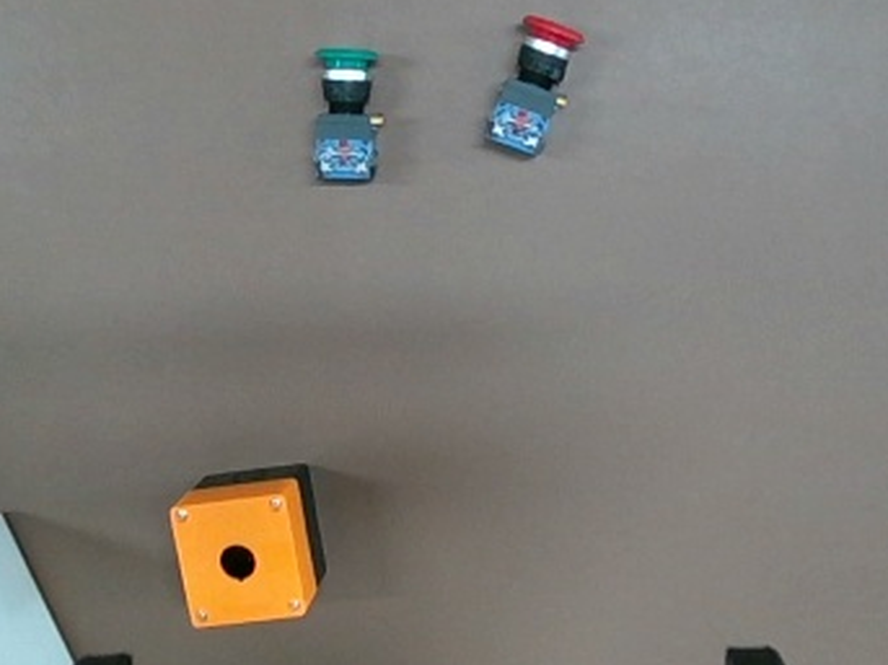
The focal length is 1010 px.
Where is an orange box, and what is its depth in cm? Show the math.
Position in the image: (247, 526)
Edges: (236, 471), (260, 619)
Size in pixels = sqrt((260 - 236)^2 + (619 - 471)^2) = 150 px
Real size: about 9.4 cm
Depth = focal length * real size / size in pixels = 1010 * 9.4 / 150 = 63.3 cm
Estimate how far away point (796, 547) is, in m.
0.65
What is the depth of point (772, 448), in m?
0.64
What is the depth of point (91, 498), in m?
0.66
